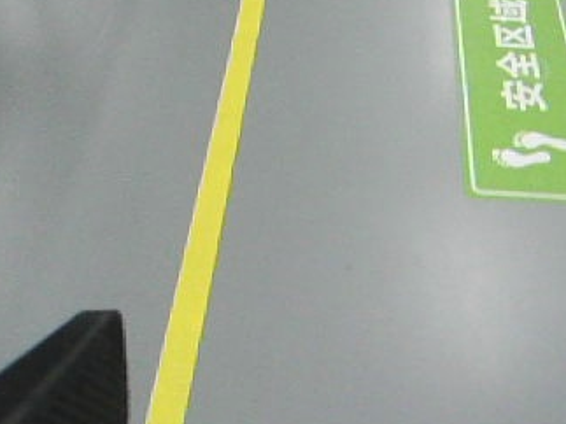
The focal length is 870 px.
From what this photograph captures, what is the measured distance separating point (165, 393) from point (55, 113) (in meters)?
0.68

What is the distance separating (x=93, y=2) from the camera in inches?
78.47

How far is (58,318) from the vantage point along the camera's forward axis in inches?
55.26

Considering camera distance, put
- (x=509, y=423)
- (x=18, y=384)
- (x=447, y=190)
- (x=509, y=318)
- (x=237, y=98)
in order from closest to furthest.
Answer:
1. (x=18, y=384)
2. (x=509, y=423)
3. (x=509, y=318)
4. (x=447, y=190)
5. (x=237, y=98)

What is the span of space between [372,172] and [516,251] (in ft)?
1.01

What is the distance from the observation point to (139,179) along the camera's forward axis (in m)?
1.61

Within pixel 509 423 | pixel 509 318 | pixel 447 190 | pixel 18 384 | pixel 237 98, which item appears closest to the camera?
pixel 18 384

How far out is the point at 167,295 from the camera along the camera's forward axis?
1439mm

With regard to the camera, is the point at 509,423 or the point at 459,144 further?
the point at 459,144

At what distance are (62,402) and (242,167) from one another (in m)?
1.54

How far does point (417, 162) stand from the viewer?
1.64m

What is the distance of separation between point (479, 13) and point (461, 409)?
104.1cm

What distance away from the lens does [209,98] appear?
5.802 ft

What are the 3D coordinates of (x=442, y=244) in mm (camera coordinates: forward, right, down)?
(1499, 278, 58)

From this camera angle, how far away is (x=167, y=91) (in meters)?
1.78

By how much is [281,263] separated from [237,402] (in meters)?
0.26

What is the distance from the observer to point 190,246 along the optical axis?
4.950ft

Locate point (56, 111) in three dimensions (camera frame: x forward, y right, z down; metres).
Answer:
(1.746, -0.436, -0.198)

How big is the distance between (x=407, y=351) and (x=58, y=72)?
945mm

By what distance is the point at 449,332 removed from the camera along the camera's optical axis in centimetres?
137.8

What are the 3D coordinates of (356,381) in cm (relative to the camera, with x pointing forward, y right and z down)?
(132.4, 11.2, 25.5)

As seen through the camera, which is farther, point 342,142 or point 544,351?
point 342,142

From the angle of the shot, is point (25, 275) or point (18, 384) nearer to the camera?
point (18, 384)
